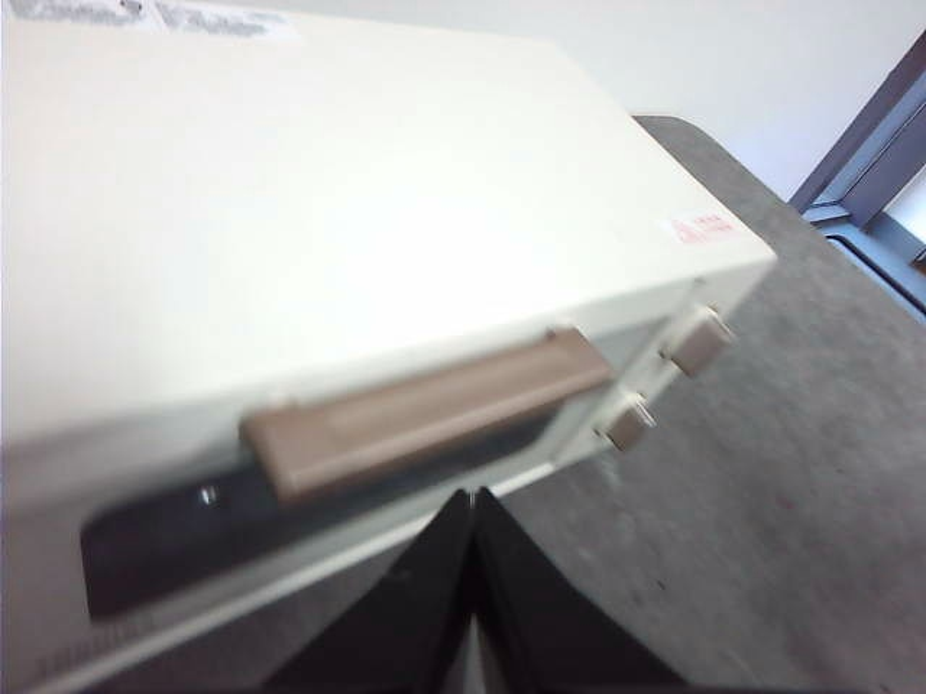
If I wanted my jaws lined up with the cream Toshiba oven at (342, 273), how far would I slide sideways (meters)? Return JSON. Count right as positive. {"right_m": -0.044}
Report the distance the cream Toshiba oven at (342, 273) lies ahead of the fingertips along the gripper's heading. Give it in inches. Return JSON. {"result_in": 4.2}
